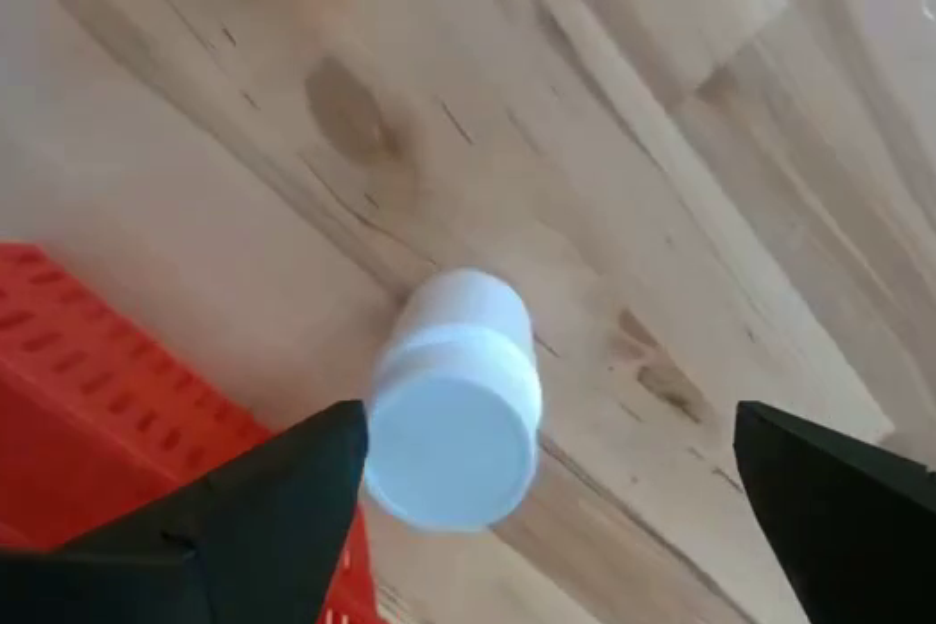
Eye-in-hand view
<question>How close are the fingertips to the all-white bottle located at column 454, row 403, distance-wise (m)?</question>
<answer>0.020</answer>
